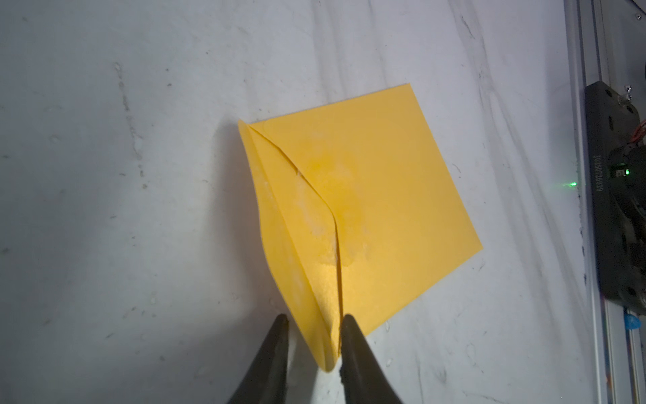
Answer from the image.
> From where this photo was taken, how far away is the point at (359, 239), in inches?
4.5 in
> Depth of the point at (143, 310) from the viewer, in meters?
0.085 m
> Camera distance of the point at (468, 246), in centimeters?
13.8 cm
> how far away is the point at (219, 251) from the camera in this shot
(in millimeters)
97 mm
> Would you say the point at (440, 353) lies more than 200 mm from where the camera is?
no
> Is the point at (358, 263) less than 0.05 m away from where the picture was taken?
no
